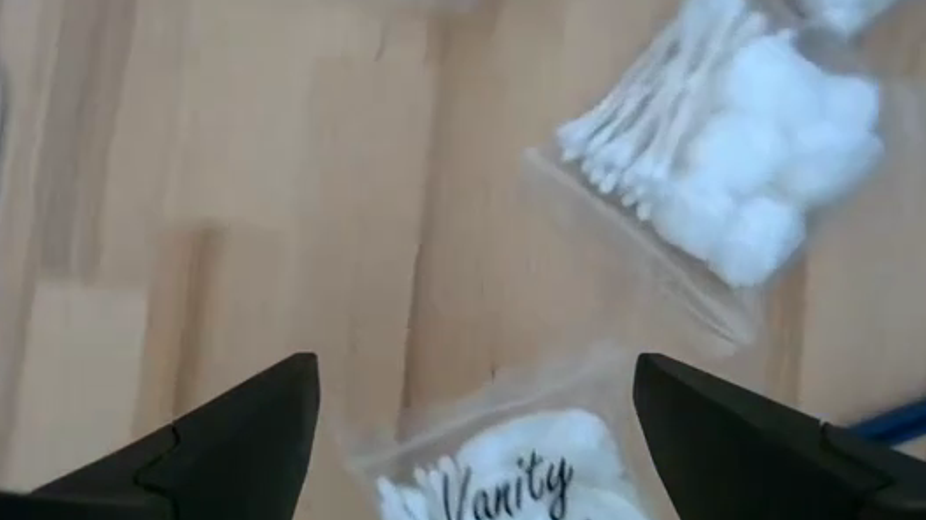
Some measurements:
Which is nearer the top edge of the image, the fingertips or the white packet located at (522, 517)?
the fingertips
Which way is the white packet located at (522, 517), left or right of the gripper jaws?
right
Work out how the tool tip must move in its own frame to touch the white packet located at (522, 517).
right: 1.7 cm, then down: 6.6 cm, then forward: 3.7 cm
